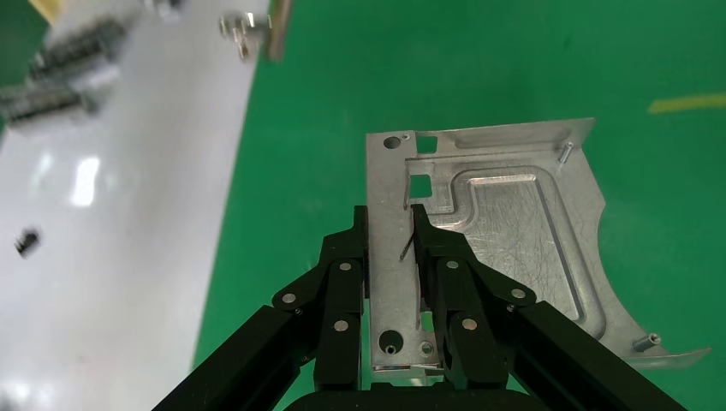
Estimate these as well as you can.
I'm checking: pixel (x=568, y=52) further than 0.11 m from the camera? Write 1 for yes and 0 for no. 1
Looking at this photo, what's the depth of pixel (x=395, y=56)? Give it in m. 0.310 m.
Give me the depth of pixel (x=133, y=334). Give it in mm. 400 mm.
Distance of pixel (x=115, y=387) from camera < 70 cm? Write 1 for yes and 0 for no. 1
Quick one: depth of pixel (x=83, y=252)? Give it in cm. 44.9 cm.
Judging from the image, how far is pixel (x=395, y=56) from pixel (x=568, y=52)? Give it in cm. 13.2 cm.
